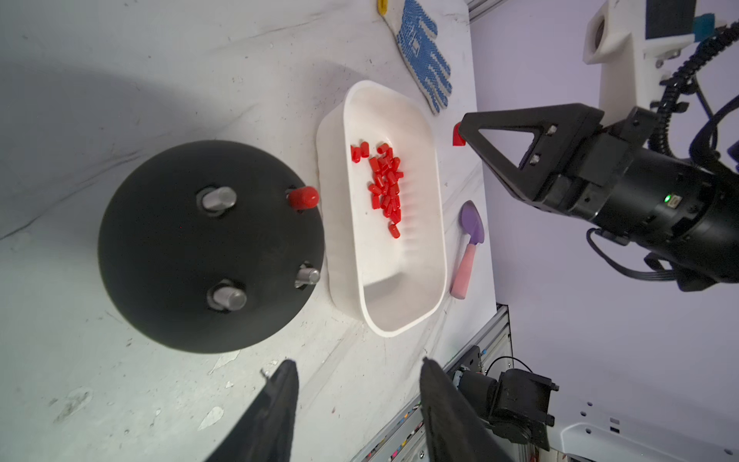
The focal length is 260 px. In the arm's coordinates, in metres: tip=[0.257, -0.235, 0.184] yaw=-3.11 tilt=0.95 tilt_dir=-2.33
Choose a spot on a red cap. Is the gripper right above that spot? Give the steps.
Red cap: at (304, 198)
Going straight down, the gripper lands at: (219, 315)
Error right in the picture ≈ -0.002 m
Error up in the picture ≈ 0.069 m
Picture right, in the arm's axes = (cos(yaw), sin(yaw)) = (cos(-3.11), sin(-3.11)) = (-1.000, -0.032)
Picture up, in the arm's axes = (-sin(yaw), cos(yaw)) = (0.032, -1.000)
Move = error right · picture right + error up · picture up = -0.002 · (-1.000, -0.032) + 0.069 · (0.032, -1.000) = (0.004, -0.069) m
Target = tip + move = (0.257, -0.235) + (0.004, -0.069) = (0.261, -0.304) m
Distance to move = √(0.004² + (-0.069)²) = 0.069 m
Lined up (within 0.02 m)? 0.069 ≥ 0.02, so no
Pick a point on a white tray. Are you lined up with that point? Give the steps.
White tray: at (386, 273)
Going straight down, the gripper lands at: (219, 315)
Error right in the picture ≈ 0.209 m
Error up in the picture ≈ 0.027 m
Picture right, in the arm's axes = (cos(yaw), sin(yaw)) = (cos(-3.11), sin(-3.11)) = (-1.000, -0.032)
Picture up, in the arm's axes = (-sin(yaw), cos(yaw)) = (0.032, -1.000)
Move = error right · picture right + error up · picture up = 0.209 · (-1.000, -0.032) + 0.027 · (0.032, -1.000) = (-0.208, -0.034) m
Target = tip + move = (0.257, -0.235) + (-0.208, -0.034) = (0.049, -0.269) m
Distance to move = √((-0.208)² + (-0.034)²) = 0.211 m
Lined up (within 0.02 m)? 0.211 ≥ 0.02, so no
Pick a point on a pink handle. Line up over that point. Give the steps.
Pink handle: at (460, 283)
Going straight down, the gripper lands at: (219, 315)
Error right in the picture ≈ 0.401 m
Error up in the picture ≈ 0.007 m
Picture right, in the arm's axes = (cos(yaw), sin(yaw)) = (cos(-3.11), sin(-3.11)) = (-1.000, -0.032)
Picture up, in the arm's axes = (-sin(yaw), cos(yaw)) = (0.032, -1.000)
Move = error right · picture right + error up · picture up = 0.401 · (-1.000, -0.032) + 0.007 · (0.032, -1.000) = (-0.401, -0.020) m
Target = tip + move = (0.257, -0.235) + (-0.401, -0.020) = (-0.144, -0.255) m
Distance to move = √((-0.401)² + (-0.020)²) = 0.401 m
Lined up before the move (within 0.02 m)? 0.401 ≥ 0.02, so no
